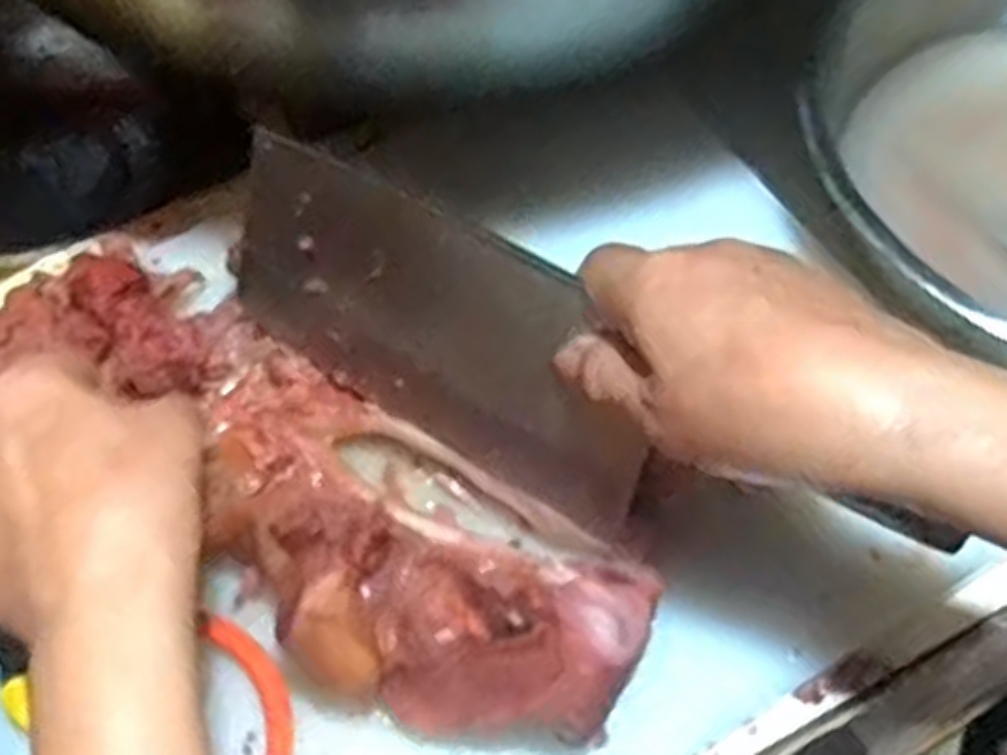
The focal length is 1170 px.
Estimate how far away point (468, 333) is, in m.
0.425
